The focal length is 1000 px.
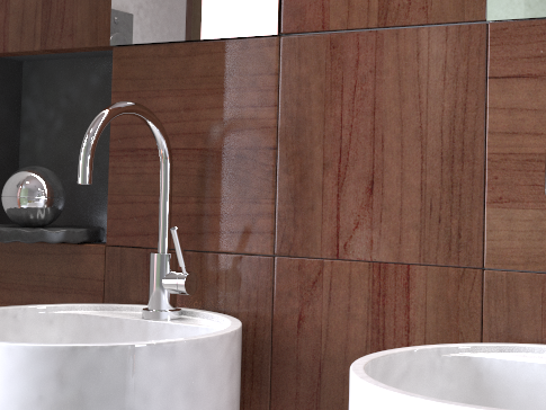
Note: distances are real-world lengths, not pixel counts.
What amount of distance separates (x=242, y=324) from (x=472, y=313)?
356 millimetres

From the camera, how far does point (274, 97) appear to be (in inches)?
56.7

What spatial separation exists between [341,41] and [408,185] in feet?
0.74

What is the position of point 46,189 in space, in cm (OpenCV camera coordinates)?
(-36, -3, 164)

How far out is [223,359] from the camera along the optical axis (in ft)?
4.15

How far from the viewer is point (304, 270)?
141 cm

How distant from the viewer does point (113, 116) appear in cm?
137

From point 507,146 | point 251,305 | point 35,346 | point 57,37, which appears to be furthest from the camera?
point 57,37

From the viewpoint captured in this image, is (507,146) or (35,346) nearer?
(35,346)

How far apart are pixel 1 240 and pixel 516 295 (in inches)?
31.7

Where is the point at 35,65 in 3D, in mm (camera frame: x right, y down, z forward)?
(-437, -257, 1856)

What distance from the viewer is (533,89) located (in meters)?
1.23

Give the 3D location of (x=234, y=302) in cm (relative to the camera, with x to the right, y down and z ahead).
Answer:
(-6, 14, 147)

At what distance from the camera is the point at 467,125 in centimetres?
128

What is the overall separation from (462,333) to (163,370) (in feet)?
1.26

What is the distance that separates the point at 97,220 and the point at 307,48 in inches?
22.3

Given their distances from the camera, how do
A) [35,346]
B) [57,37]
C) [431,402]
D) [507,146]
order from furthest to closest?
1. [57,37]
2. [507,146]
3. [35,346]
4. [431,402]

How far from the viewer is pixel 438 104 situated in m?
1.30

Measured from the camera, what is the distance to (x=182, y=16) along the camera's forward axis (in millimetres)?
1523

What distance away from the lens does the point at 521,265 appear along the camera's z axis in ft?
4.08

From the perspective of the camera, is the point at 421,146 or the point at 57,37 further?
the point at 57,37

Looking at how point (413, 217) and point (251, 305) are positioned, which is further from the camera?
point (251, 305)

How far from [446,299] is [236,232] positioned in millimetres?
339
